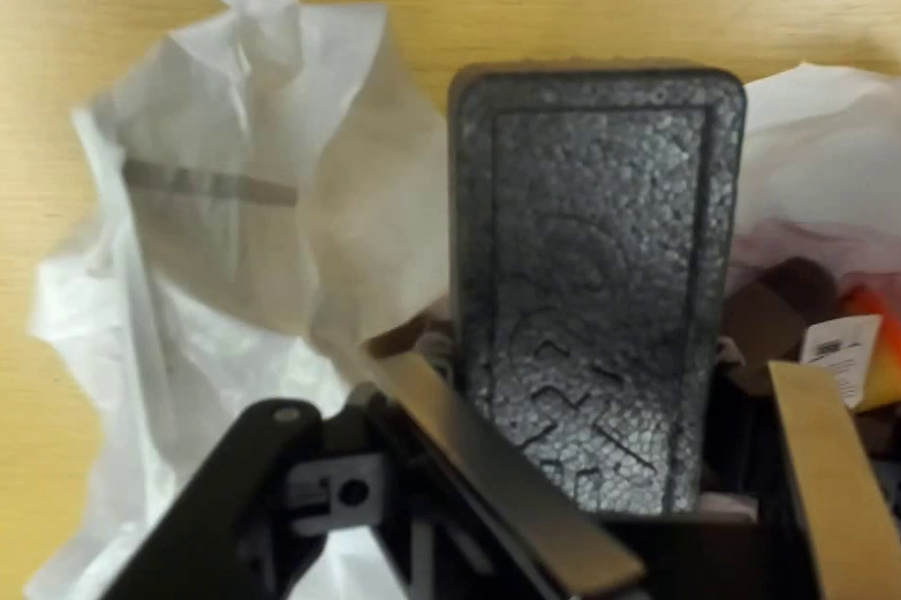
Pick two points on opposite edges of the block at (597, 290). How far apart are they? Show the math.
True size ≈ 5.0 cm
Edges: (452, 290), (722, 290)
Size in pixels = 722 - 452 = 270 px
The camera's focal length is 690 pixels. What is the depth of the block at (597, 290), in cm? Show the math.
Depth = focal length × true size / size in pixels = 690 × 5.0 / 270 = 12.8 cm
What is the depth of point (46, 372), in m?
0.354
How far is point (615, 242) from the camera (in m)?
0.128
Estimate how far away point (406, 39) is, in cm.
28.0
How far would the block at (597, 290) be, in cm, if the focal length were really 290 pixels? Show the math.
Depth = focal length × true size / size in pixels = 290 × 5.0 / 270 = 5.4 cm
